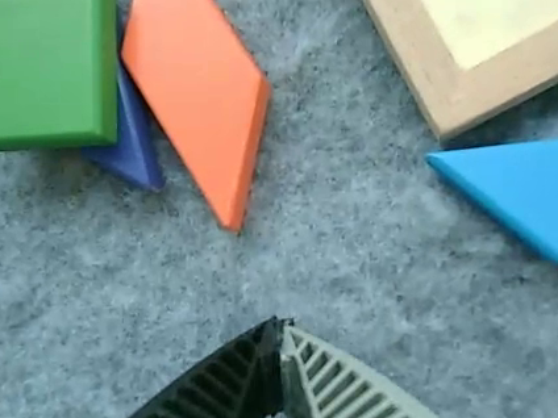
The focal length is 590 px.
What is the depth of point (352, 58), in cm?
13.0
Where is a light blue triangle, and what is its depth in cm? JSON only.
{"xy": [557, 179], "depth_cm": 11.3}
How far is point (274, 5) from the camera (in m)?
0.134
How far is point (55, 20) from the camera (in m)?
0.127
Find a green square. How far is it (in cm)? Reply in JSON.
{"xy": [38, 63], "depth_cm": 12.7}
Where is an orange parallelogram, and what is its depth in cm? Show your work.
Position in the image: (196, 72)
Edges: (150, 109), (246, 49)
Size in the image = √((246 - 150)² + (109 - 49)²) = 113 px
True size ≈ 2.5 cm
Depth = focal length × true size / size in the image = 590 × 2.5 / 113 = 13.1 cm
